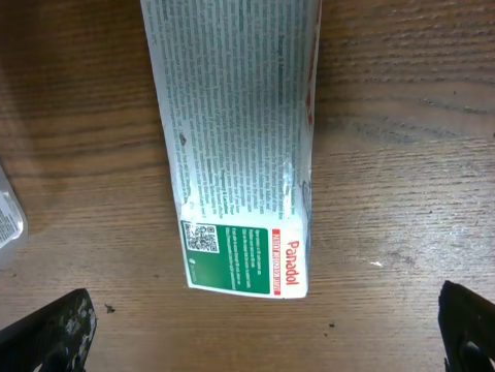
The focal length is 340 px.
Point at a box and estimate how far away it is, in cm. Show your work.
Location: (235, 155)
Endpoints: (167, 149), (311, 149)
Span in pixels = 311 - 167 = 144 px
Real span ≈ 4.9 cm
Distance from the camera = focal length × real span / span in pixels = 340 × 4.9 / 144 = 11.6 cm
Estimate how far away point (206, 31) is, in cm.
9.5
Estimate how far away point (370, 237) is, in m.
0.153
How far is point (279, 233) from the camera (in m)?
0.121
